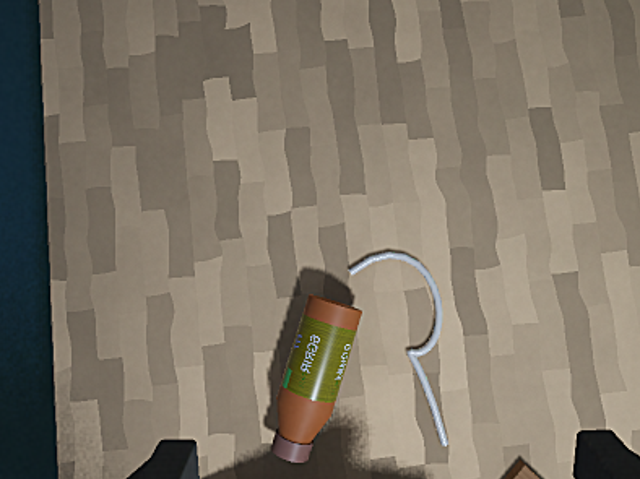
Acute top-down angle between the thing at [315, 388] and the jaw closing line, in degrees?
72 deg

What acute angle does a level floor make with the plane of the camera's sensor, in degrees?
5 deg

